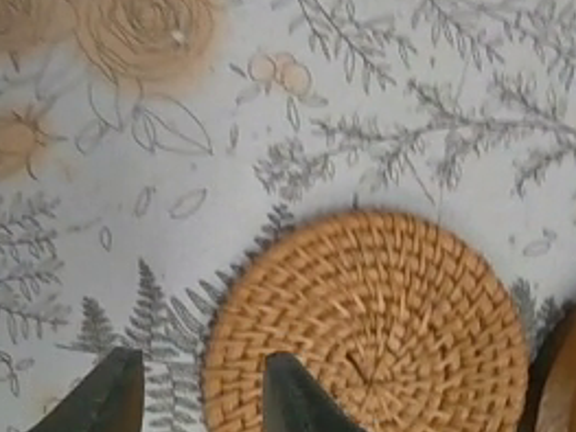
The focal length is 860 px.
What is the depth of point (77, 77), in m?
0.248
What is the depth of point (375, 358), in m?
0.254
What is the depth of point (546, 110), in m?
0.264
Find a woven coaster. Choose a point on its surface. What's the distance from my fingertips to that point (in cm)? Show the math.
Where the fingertips would meet: at (198, 366), depth ≈ 14.9 cm
Woven coaster: at (393, 312), depth ≈ 25.4 cm
Forward = object depth - fingertip depth = 25.4 - 14.9 = 10.5 cm
Right of the fingertips ≈ 5.5 cm
Down from the fingertips ≈ -0.3 cm
Straight-line distance = √(forward² + right² + down²) = √(10.5² + 5.5² + (-0.3)²) = 11.9 cm
